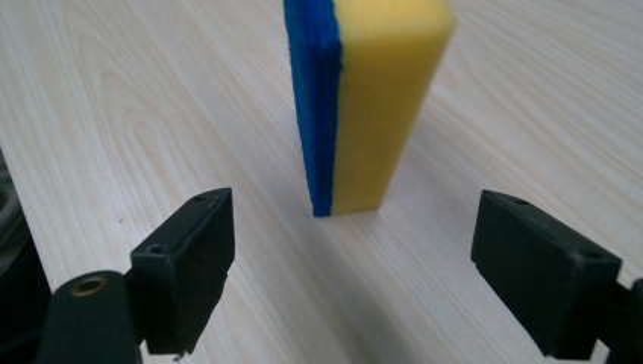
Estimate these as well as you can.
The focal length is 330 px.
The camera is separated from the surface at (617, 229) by 163 mm.
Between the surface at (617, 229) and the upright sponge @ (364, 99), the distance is 163 mm.
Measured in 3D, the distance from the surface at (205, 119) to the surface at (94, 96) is 75 mm.
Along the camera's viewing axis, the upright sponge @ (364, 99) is 85 mm out.
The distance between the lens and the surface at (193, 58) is 216 mm.
